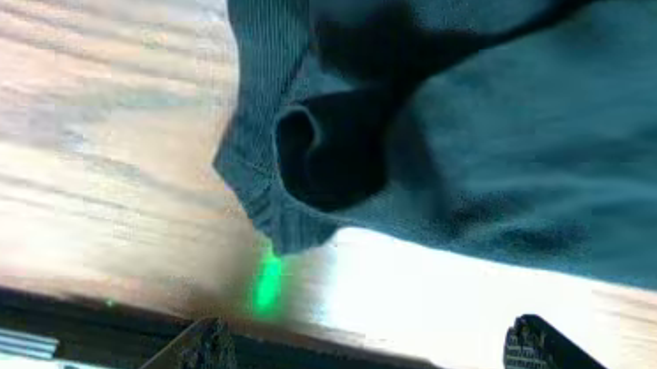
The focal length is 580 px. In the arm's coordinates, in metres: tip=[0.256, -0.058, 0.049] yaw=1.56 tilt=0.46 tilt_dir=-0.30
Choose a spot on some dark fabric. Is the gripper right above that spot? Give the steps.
Dark fabric: at (583, 34)
Spot straight below the gripper: (399, 108)
Error right in the image ≈ 0.034 m
Error up in the image ≈ 0.024 m
Image right, in the arm's axes = (cos(yaw), sin(yaw)) = (cos(1.56), sin(1.56)) = (0.011, 1.000)
Image up, in the arm's axes = (-sin(yaw), cos(yaw)) = (-1.000, 0.011)
Move = error right × image right + error up × image up = 0.034 × (0.011, 1.000) + 0.024 × (-1.000, 0.011) = (-0.024, 0.034) m
New position = tip + move = (0.256, -0.058) + (-0.024, 0.034) = (0.232, -0.024) m
Distance to move = √((-0.024)² + 0.034²) = 0.042 m
Lined up (within 0.02 m)? 0.042 ≥ 0.02, so no
